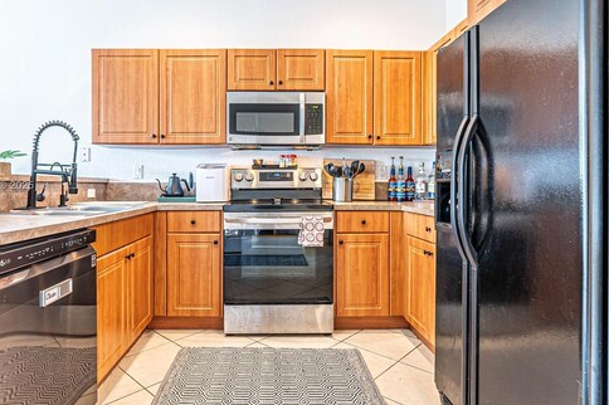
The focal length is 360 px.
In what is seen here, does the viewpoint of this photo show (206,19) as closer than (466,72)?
No

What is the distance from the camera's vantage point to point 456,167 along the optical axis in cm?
133

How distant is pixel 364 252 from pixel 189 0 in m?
2.51

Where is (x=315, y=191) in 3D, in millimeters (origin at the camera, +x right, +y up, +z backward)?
(74, 89, -2851)

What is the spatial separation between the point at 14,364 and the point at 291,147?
2.37 m

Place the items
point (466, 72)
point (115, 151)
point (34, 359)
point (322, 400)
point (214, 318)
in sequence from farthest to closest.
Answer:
point (115, 151)
point (214, 318)
point (322, 400)
point (466, 72)
point (34, 359)

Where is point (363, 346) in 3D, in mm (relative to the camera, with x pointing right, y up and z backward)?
(359, -903, -2373)

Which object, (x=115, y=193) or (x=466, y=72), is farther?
(x=115, y=193)

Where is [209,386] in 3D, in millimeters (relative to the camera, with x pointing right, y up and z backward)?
(-482, -920, -1830)

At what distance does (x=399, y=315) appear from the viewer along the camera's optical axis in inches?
103

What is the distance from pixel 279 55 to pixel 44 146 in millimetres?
2139

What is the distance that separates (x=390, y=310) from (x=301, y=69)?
1873 mm

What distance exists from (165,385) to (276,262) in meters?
0.97

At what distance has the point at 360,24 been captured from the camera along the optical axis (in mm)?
3100

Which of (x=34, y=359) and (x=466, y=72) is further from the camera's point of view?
(x=466, y=72)

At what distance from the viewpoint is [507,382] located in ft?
3.89

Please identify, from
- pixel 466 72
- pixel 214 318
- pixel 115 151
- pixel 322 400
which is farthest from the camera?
pixel 115 151

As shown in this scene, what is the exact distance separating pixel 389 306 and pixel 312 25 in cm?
234

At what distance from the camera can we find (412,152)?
3.22m

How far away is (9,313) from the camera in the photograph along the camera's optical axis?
0.96m

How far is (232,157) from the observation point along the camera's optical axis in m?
3.06

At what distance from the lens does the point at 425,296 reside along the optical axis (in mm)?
2267

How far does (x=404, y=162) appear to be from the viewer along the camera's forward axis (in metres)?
3.22
